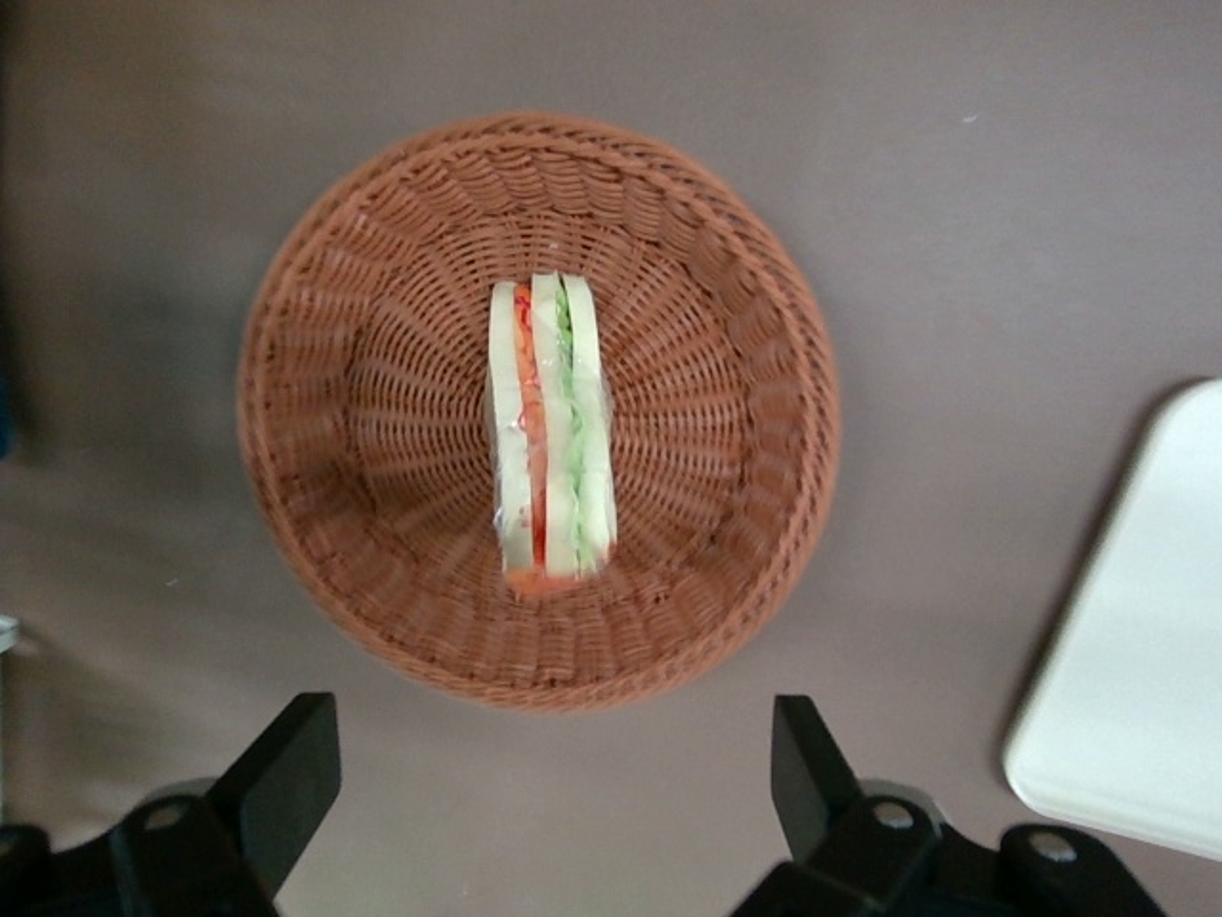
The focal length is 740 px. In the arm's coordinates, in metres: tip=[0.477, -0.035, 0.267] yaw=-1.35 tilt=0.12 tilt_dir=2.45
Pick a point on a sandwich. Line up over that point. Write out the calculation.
Sandwich: at (548, 455)
Spot straight below the gripper: (618, 506)
Gap right in the image ≈ -0.029 m
Gap up in the image ≈ 0.022 m
Image right, in the arm's axes = (cos(yaw), sin(yaw)) = (cos(-1.35), sin(-1.35)) = (0.219, -0.976)
Image up, in the arm's axes = (-sin(yaw), cos(yaw)) = (0.976, 0.219)
Move = gap right × image right + gap up × image up = -0.029 × (0.219, -0.976) + 0.022 × (0.976, 0.219) = (0.015, 0.033) m
Target = tip + move = (0.477, -0.035) + (0.015, 0.033) = (0.492, -0.002) m
Distance to move = √(0.015² + 0.033²) = 0.036 m
Lined up before moving (within 0.02 m)? 0.036 ≥ 0.02, so no
